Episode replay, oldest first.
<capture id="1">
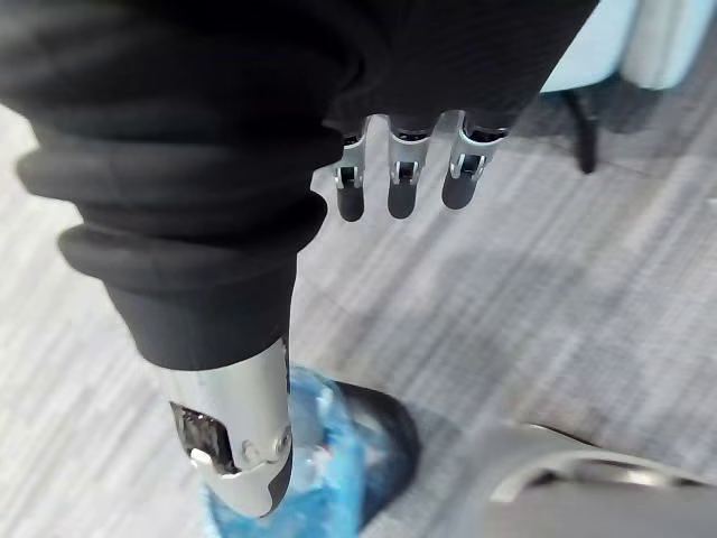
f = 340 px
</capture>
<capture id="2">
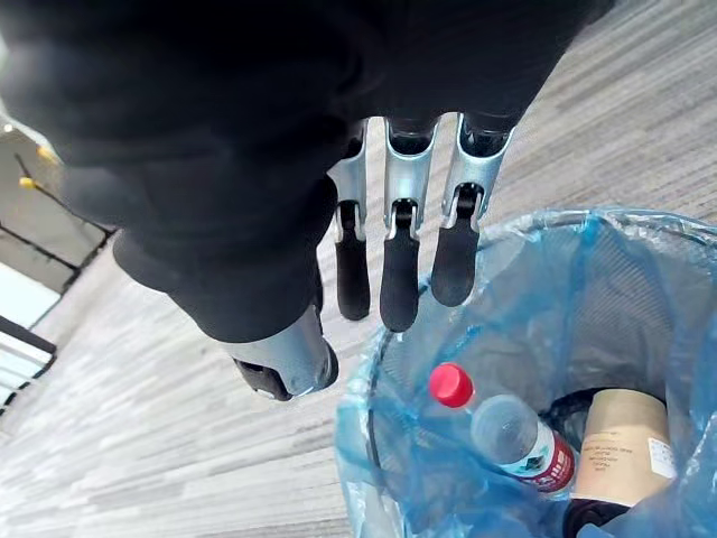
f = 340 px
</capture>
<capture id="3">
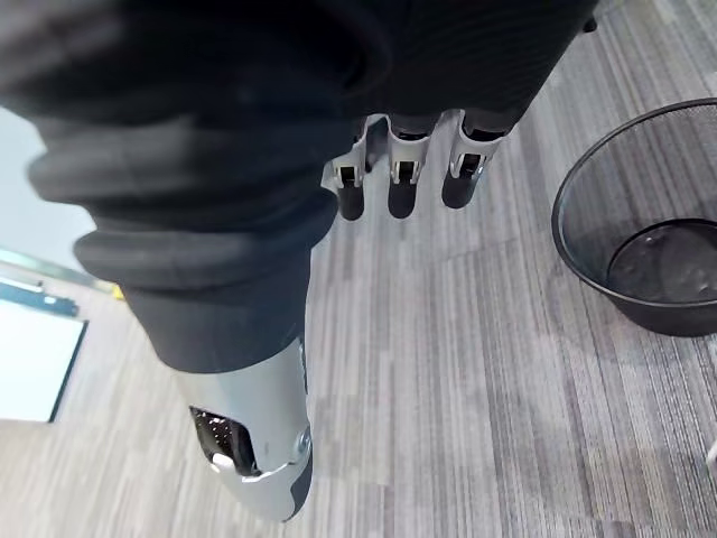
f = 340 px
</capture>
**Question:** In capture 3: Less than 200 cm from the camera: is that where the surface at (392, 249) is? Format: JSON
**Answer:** {"result": true}

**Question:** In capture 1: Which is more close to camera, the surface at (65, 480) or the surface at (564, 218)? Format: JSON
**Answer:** {"result": "surface at (564, 218)"}

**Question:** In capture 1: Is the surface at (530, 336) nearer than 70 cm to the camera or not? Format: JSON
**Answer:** {"result": true}

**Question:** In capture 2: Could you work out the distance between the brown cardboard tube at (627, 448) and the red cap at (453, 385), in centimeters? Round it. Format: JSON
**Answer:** {"result_cm": 16}

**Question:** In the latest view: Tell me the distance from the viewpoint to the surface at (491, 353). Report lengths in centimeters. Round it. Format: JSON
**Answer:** {"result_cm": 66}

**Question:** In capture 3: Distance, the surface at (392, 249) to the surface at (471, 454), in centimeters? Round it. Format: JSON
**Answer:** {"result_cm": 50}

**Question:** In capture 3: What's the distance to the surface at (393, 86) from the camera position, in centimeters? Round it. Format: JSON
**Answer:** {"result_cm": 7}

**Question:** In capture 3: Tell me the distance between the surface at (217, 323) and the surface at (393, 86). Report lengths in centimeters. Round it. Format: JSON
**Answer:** {"result_cm": 6}

